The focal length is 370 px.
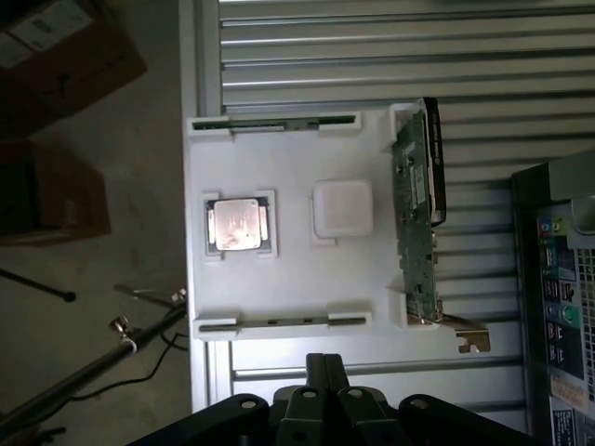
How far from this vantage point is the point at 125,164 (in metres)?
1.20

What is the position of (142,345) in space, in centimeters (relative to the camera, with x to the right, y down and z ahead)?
(-21.8, 16.7, 51.5)

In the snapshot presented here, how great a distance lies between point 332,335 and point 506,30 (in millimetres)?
325

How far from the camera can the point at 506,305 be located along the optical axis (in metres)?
0.33

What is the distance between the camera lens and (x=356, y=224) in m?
0.18

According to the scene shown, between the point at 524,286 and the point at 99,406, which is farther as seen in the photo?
the point at 99,406

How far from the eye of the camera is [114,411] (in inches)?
45.61

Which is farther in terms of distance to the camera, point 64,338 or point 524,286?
point 64,338

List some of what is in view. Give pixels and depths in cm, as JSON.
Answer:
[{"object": "silver processor", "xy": [237, 226], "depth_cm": 30.8}, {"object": "white tray", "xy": [289, 167], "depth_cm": 32.3}, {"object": "upright expansion card", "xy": [418, 214], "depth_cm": 26.2}]

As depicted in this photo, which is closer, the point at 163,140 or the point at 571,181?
the point at 571,181

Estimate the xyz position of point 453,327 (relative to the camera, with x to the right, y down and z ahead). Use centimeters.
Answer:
(9.1, 5.8, 21.1)

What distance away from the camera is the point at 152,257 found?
3.862 feet

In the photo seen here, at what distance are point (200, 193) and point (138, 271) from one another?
0.97 meters

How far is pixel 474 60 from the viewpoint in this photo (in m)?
0.34

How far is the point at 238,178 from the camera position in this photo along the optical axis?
12.69 inches

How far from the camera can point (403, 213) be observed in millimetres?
293

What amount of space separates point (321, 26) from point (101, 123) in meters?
1.11

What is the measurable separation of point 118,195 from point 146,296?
13.55 inches
